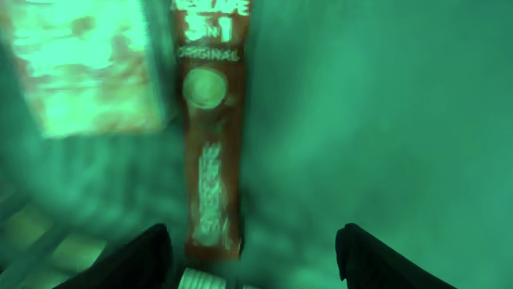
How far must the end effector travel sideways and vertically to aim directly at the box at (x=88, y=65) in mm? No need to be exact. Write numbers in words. Left: sixty millimetres / up: fifty-seven millimetres.
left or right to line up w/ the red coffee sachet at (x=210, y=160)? Left.
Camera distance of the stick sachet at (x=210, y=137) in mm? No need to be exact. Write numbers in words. One hundred twenty millimetres.
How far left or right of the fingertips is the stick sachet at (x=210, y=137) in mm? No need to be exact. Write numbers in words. Left: twenty millimetres.
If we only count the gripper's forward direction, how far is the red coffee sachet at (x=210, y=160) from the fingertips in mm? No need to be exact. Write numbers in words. Forty millimetres.
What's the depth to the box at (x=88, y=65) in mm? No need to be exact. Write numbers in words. Ninety-three millimetres.
